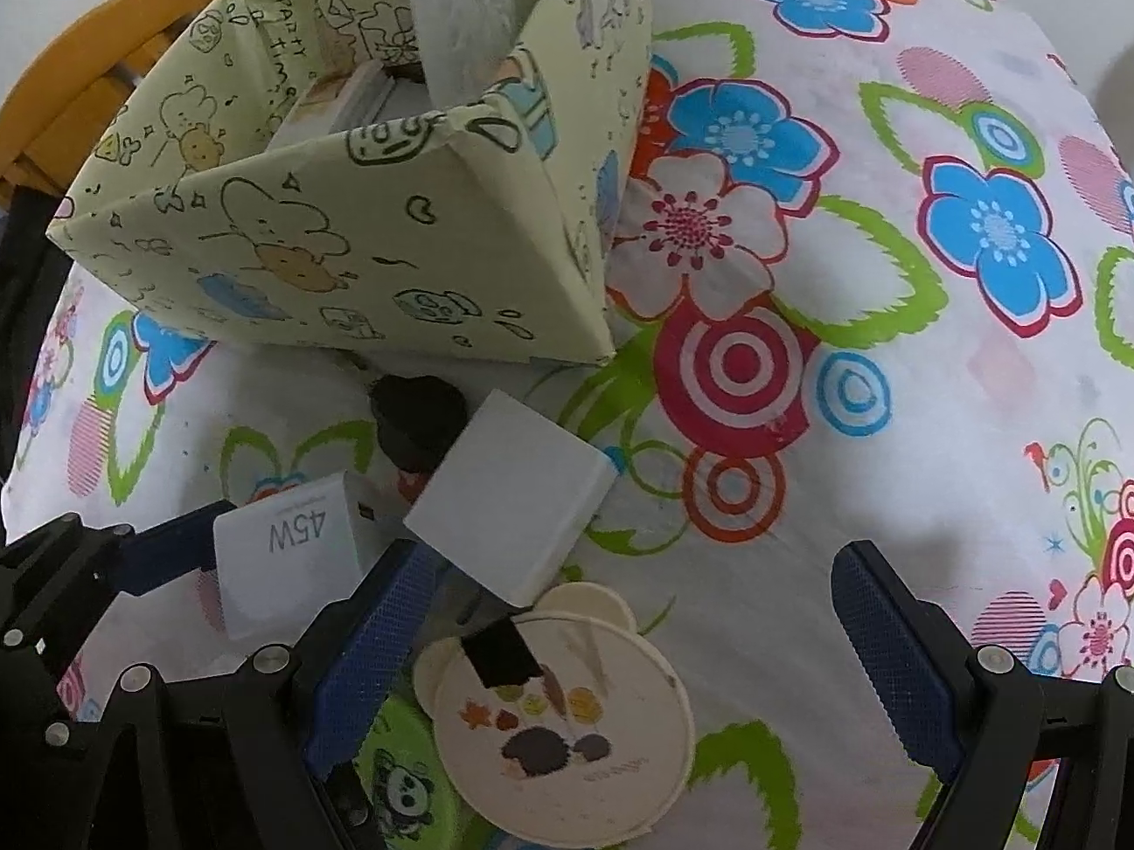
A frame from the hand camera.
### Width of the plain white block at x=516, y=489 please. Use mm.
roughly 41 millimetres

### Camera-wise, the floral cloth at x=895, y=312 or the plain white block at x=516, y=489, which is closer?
The plain white block, it seems.

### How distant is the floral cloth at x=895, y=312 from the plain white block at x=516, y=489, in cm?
It's about 13.3 centimetres.

